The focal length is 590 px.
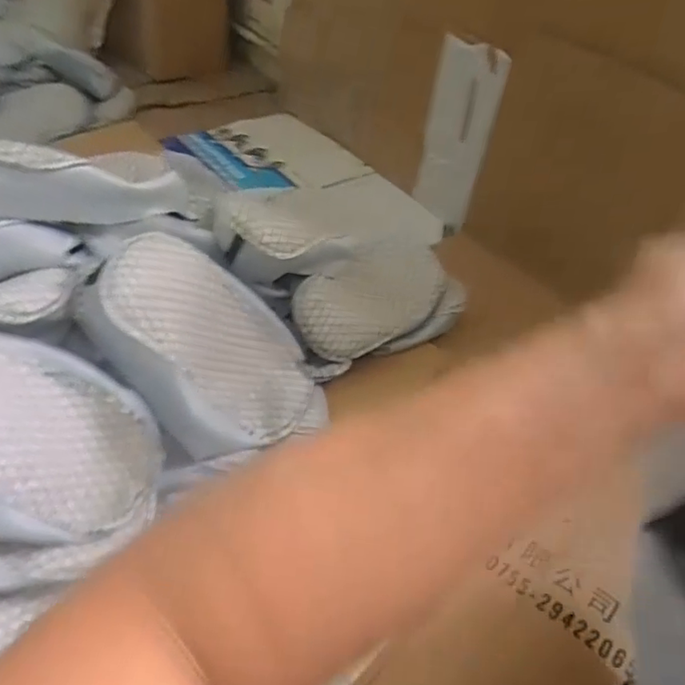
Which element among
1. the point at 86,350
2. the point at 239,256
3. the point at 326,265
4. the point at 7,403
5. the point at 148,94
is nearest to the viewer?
the point at 7,403

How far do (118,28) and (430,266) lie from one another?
4.229 ft

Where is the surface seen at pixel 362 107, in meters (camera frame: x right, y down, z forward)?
(0.049, -0.564, 1.428)

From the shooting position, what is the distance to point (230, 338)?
2.589 feet

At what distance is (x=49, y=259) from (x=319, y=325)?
1.216ft

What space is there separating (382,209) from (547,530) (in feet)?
2.845

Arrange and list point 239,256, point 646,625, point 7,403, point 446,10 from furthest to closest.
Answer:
point 446,10
point 239,256
point 7,403
point 646,625

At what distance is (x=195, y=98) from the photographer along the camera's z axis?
5.622 ft

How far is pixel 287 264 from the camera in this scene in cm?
87.4

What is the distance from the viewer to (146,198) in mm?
798

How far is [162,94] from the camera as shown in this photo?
5.562 ft

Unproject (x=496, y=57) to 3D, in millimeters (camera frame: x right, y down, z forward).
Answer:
(277, -514, 1070)

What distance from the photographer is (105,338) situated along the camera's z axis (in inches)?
28.88

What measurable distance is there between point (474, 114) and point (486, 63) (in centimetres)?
9.2

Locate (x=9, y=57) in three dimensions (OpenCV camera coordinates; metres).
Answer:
(-0.815, -0.698, 1.454)

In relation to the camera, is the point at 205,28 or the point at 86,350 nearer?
the point at 86,350

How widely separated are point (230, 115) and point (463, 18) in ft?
2.320

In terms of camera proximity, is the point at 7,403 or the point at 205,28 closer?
the point at 7,403

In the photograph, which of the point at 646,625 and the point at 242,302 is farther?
the point at 242,302

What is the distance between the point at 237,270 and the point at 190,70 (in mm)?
1229

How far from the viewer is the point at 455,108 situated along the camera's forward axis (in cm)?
118.0

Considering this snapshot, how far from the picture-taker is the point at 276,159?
1.467 metres

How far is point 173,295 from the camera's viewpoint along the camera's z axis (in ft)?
2.408
